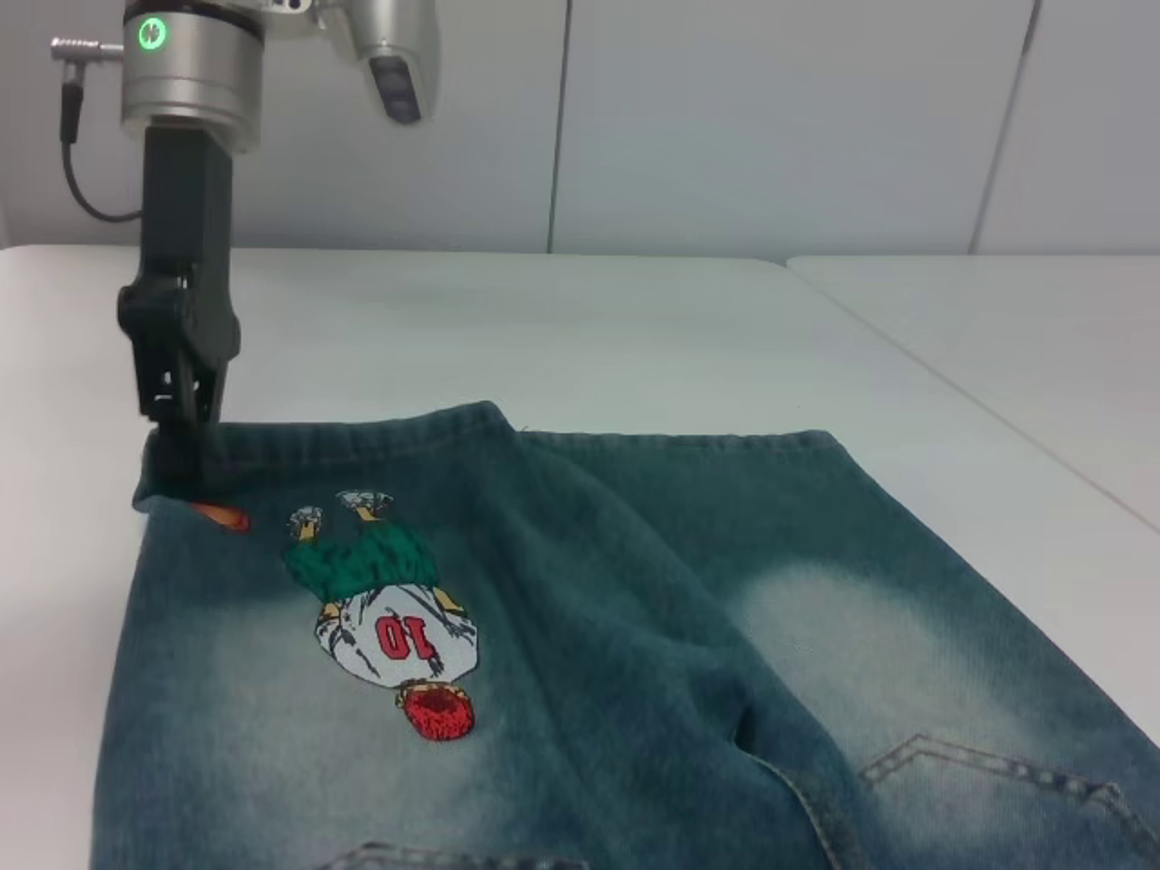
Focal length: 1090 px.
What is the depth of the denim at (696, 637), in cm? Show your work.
Physical size ≈ 35.3 cm
Endpoints: (122, 637), (1043, 637)
Apparent size = 1043 − 122 = 921 px
Depth = focal length × physical size / apparent size = 1090 × 35.3 / 921 = 41.8 cm
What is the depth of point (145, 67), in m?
0.44
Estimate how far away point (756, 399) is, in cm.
65.1
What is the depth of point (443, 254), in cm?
84.2
